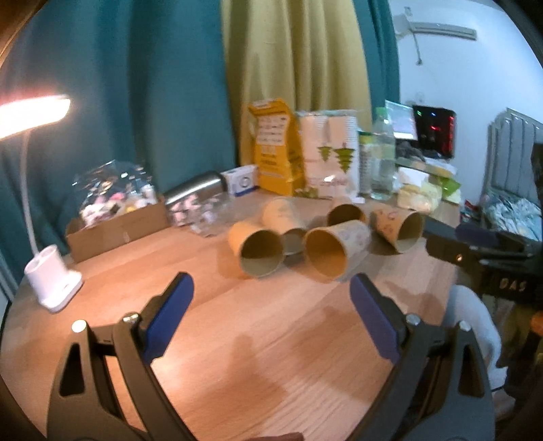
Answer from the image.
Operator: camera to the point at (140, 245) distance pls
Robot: 14.5 in
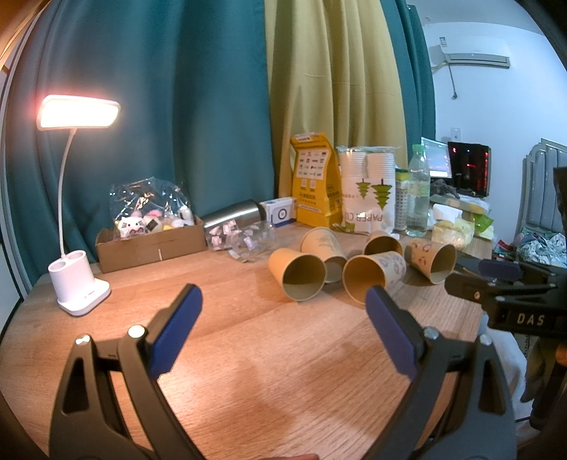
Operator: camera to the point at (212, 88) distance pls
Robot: 16.8 in
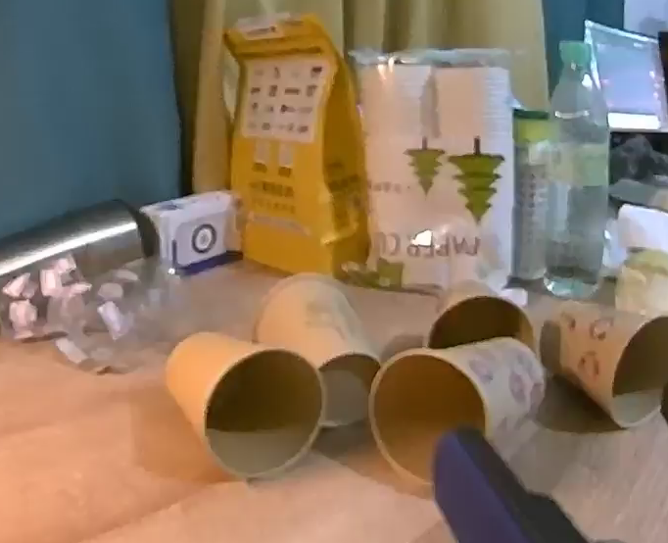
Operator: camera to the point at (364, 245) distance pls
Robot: 24.1 in
